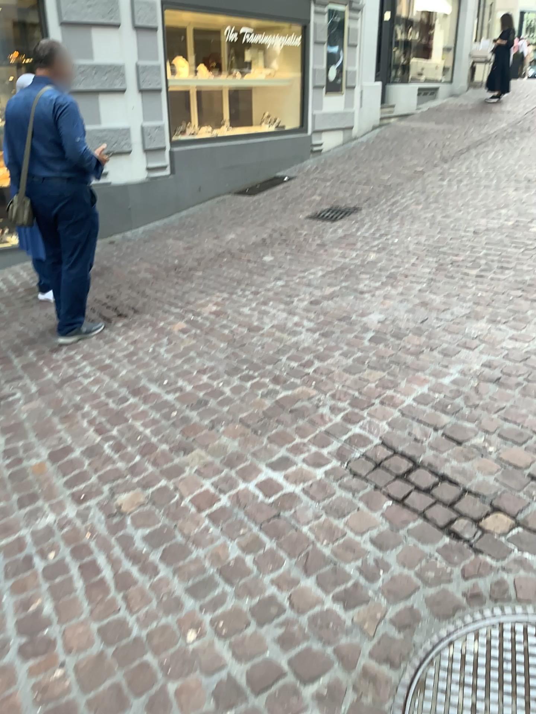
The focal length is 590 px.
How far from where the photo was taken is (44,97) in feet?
10.6

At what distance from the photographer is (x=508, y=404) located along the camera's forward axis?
2502mm

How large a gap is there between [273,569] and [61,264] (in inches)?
98.2

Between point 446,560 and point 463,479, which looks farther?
point 463,479

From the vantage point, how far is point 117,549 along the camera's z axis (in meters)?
2.00

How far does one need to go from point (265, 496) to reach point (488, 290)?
2.29 metres

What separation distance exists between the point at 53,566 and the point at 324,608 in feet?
3.01

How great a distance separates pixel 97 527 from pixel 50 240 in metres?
2.07

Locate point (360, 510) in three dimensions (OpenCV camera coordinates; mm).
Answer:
(321, 556, 2049)

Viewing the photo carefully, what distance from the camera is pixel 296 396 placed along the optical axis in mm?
2809

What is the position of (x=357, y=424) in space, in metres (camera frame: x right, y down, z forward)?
(0.39, 0.32, 2.54)

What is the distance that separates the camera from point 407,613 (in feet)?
5.40

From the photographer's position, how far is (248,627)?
1.66 meters

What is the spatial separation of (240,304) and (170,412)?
1.41 m

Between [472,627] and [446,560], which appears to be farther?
[446,560]

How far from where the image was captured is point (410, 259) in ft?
14.8

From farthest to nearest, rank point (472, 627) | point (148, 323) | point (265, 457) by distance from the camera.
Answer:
point (148, 323) > point (265, 457) > point (472, 627)

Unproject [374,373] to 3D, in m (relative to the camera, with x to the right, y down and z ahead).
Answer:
(0.52, 0.12, 2.91)

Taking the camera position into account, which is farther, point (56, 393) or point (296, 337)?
point (296, 337)

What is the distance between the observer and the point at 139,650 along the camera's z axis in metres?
1.63

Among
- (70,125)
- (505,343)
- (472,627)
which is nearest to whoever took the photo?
(472,627)

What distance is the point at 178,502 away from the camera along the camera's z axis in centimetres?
219

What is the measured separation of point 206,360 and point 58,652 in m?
1.85
